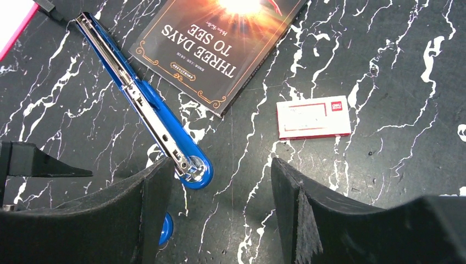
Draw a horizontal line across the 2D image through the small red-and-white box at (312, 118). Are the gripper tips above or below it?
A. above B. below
B
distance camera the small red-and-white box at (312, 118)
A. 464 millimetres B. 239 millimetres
B
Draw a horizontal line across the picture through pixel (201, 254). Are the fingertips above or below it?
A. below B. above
B
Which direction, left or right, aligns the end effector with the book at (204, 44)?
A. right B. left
B
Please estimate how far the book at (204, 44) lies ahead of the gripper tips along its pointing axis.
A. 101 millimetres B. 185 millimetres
B
